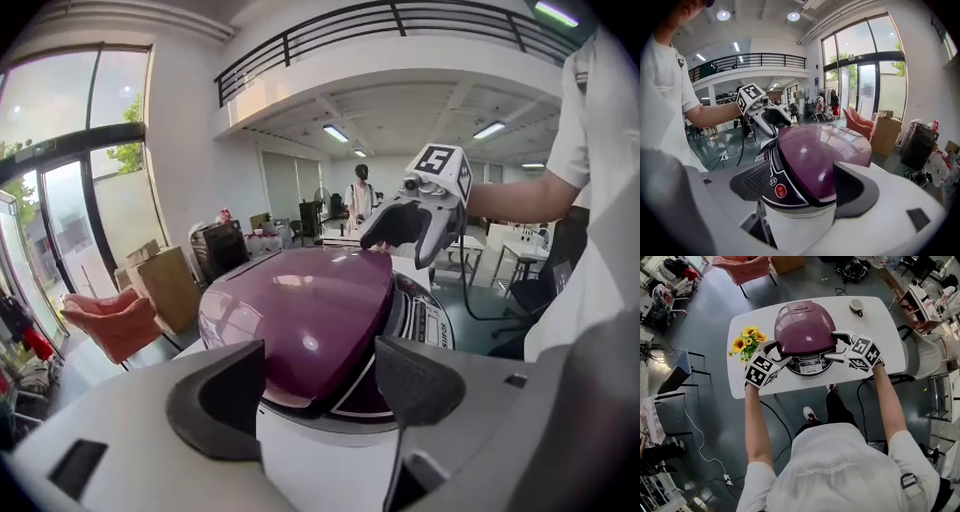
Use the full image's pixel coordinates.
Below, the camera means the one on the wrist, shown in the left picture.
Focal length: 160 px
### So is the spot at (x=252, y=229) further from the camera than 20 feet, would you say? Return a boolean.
false

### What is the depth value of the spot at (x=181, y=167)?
Its depth is about 6.5 feet.

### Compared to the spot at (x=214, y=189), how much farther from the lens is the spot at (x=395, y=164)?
Something like 8.6 feet.

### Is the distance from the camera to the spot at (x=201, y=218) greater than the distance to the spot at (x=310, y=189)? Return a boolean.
false

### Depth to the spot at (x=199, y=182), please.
7.6 feet, roughly.

